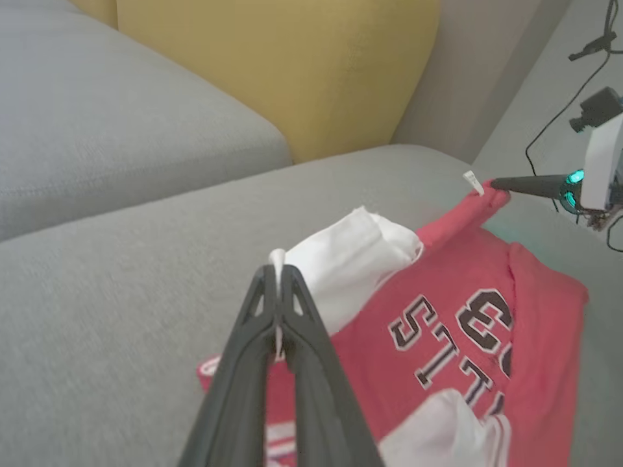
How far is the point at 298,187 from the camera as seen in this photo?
42.8cm

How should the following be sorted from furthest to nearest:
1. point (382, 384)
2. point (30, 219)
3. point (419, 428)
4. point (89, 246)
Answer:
point (30, 219)
point (89, 246)
point (382, 384)
point (419, 428)

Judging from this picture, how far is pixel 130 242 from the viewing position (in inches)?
10.57

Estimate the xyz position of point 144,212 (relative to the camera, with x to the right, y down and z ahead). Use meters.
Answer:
(-0.170, -0.022, 0.310)

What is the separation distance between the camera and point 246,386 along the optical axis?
0.062m

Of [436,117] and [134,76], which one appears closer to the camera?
[134,76]

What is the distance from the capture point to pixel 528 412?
22.5 centimetres

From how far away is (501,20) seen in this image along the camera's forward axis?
0.682 m

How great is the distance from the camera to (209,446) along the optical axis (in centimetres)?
5.0

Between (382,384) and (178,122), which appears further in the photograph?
(178,122)

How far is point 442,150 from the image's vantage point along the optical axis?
82.6cm

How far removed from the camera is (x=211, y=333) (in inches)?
8.46

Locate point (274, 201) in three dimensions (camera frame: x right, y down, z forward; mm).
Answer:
(-44, -39, 383)

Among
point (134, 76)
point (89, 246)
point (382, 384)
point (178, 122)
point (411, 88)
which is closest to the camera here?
point (382, 384)

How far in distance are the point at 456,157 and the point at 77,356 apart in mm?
853

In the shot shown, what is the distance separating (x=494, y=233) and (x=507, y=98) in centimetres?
56.4

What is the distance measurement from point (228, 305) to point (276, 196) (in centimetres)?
18.5

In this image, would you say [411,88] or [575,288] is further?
[411,88]

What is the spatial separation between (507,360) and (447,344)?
0.055 meters

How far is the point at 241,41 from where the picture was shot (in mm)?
721

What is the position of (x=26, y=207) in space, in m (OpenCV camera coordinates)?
(-0.335, -0.032, 0.336)

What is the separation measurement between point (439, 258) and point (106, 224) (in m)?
0.336

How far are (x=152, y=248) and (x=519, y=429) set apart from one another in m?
0.304
